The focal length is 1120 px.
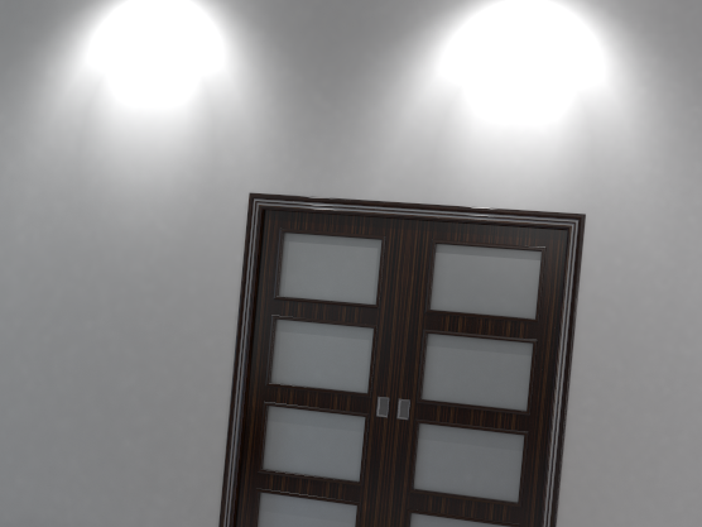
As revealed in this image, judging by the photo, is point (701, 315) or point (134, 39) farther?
point (134, 39)

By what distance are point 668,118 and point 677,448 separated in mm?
1553

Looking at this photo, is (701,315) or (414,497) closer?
(701,315)

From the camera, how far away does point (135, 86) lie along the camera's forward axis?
245 inches

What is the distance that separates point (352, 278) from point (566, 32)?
5.28ft

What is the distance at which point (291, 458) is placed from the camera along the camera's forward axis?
5.78 meters

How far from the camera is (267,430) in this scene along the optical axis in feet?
19.2

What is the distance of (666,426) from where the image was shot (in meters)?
5.10

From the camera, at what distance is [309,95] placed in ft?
19.3

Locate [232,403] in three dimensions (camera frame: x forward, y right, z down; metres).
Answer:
(5.87, -0.61, 0.73)

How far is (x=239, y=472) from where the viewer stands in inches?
230

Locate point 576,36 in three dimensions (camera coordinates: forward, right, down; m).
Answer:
(5.41, 1.09, -1.10)

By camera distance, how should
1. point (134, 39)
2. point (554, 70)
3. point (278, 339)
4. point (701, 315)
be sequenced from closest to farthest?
point (701, 315)
point (554, 70)
point (278, 339)
point (134, 39)

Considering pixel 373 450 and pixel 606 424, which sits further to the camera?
pixel 373 450

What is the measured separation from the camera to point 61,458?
6.21 metres

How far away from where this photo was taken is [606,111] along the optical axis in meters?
5.33

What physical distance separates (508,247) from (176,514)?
2.25m

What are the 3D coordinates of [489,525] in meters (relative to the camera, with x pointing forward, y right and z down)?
(5.39, 0.67, 1.28)

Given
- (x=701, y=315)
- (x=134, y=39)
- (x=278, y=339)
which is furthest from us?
(x=134, y=39)

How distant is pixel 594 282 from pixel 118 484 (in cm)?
276

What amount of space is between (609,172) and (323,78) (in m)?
1.55

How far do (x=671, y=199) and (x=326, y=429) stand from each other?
2.07 m

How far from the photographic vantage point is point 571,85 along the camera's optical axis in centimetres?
540
